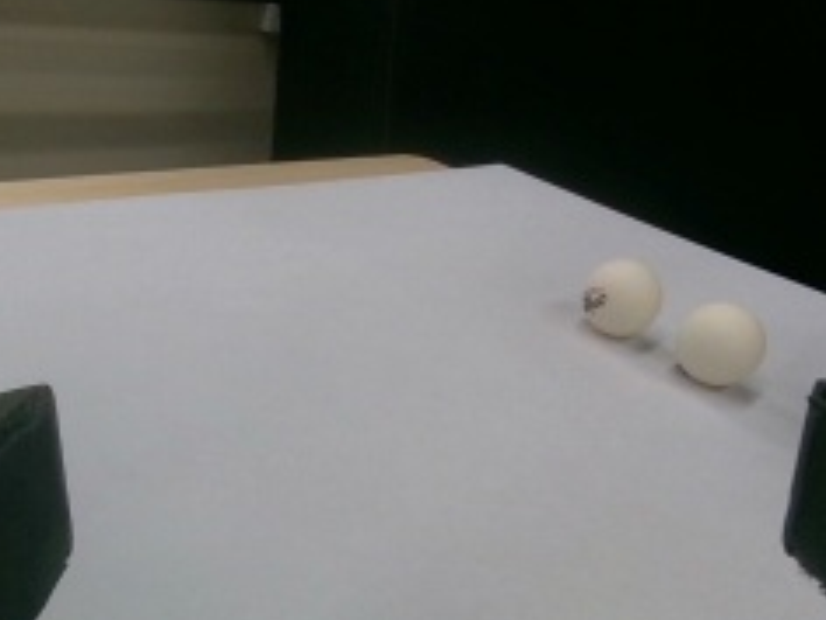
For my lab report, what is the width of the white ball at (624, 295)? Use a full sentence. The breadth of the white ball at (624, 295) is about 1.4 in.
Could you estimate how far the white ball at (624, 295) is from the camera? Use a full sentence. The distance between the camera and the white ball at (624, 295) comes out to 14.9 in.
